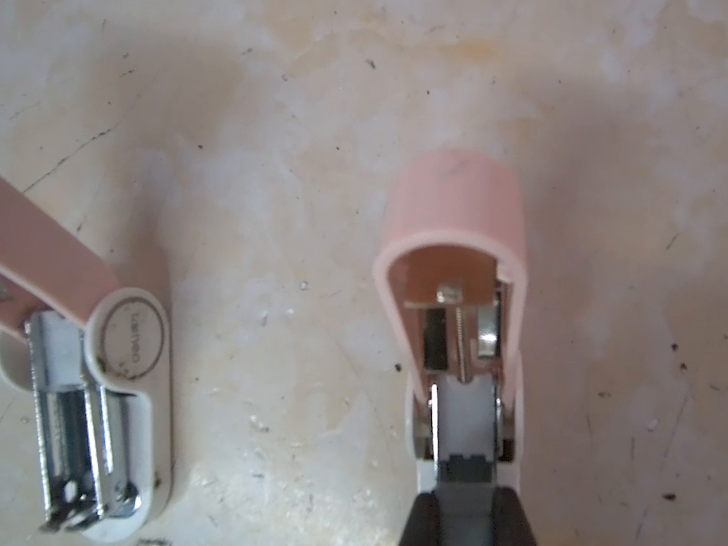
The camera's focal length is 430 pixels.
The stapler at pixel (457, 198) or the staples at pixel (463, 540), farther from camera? The staples
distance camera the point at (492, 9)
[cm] Approx. 12.1 cm
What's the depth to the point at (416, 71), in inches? Approx. 5.0 in
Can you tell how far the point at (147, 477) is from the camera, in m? Approx. 0.137 m
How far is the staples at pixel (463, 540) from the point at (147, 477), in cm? Approx. 9.8 cm
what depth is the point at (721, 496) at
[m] Approx. 0.098 m
